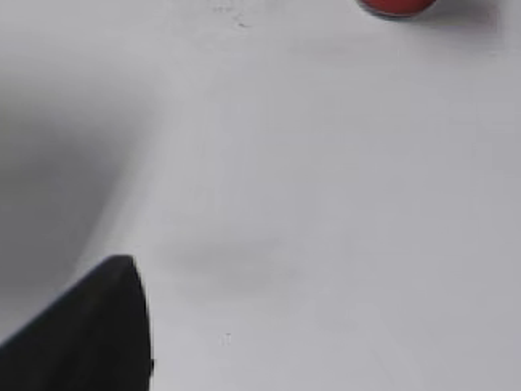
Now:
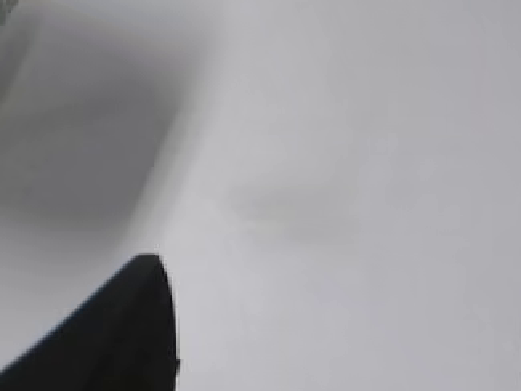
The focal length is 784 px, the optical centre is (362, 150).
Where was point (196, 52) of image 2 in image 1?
[127, 121]
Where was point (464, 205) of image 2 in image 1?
[395, 251]
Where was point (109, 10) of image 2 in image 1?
[42, 87]
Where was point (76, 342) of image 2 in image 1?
on the gripper
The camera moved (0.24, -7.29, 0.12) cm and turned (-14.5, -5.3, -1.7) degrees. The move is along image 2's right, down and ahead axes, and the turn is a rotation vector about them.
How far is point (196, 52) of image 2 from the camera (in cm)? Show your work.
Match in image 1: (127, 121)
Lens distortion: small
Corrected for the turn = (127, 121) rotated by (14.5, 5.3, 1.7) degrees = (200, -87)
Disparity in y = -87 − 52 = -139 px
Pixels from centre = -87 − 150 = -237 px
Depth = (focal length × move down − pixels from centre × move ahead) / disparity = (784 × (-7.29) − (-237) × 0.12) / (-139) = (-5715.36 − (-28.44)) / (-139) = -5686.92 / (-139) = 40.9 cm
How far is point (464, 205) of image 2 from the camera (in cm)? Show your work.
Match in image 1: (395, 251)
Lens distortion: small
Corrected for the turn = (395, 251) rotated by (14.5, 5.3, 1.7) degrees = (468, 53)
Disparity in y = 53 − 205 = -152 px
Pixels from centre = 53 − 150 = -97 px
Depth = (focal length × move down − pixels from centre × move ahead) / disparity = (784 × (-7.29) − (-97) × 0.12) / (-152) = (-5715.36 − (-11.64)) / (-152) = -5703.72 / (-152) = 37.5 cm
